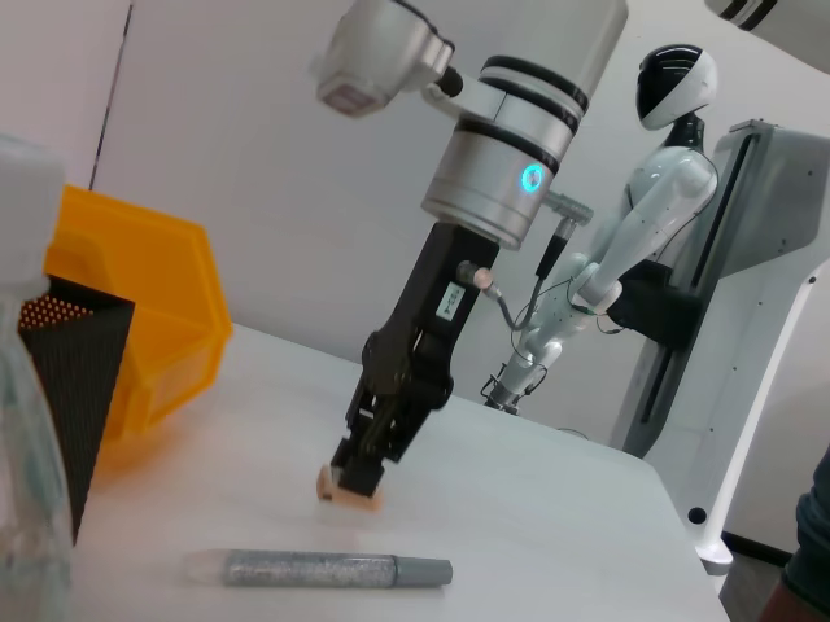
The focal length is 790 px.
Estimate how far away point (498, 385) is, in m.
2.008
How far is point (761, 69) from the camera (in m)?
2.313
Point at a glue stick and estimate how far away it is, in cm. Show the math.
Pixel: (326, 568)
Edge pixels: (183, 567), (451, 572)
Apparent size = sqrt((451 - 183)^2 + (572 - 567)^2) = 268 px
Real size: about 12.8 cm
Distance from the camera = focal length * real size / apparent size = 790 * 12.8 / 268 = 37.7 cm
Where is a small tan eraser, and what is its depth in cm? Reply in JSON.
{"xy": [350, 498], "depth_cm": 43.4}
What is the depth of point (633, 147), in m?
2.367
